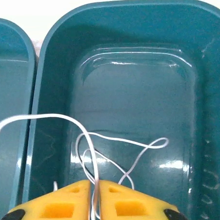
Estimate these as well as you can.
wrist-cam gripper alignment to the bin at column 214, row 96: 11 cm to the right / 2 cm up
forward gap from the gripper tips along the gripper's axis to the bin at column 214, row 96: 9 cm
